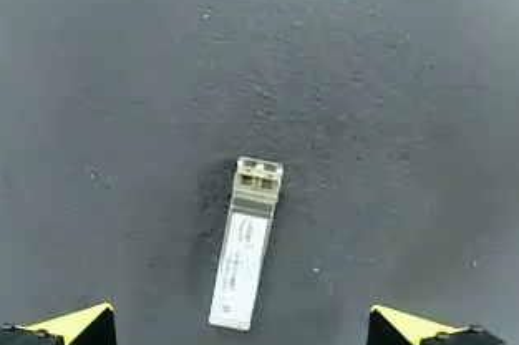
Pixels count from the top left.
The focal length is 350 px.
Operator: Find the depth of the black table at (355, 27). Use inches. Return JSON.
Robot: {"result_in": 4.2}
Operator: I need the width of the optical module. Use inches. Return JSON.
Robot: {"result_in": 0.5}
Operator: If you measured straight from the optical module at (246, 246) to the black table with a ruler, what would you get, in inches? Return JSON.
Robot: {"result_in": 3.3}
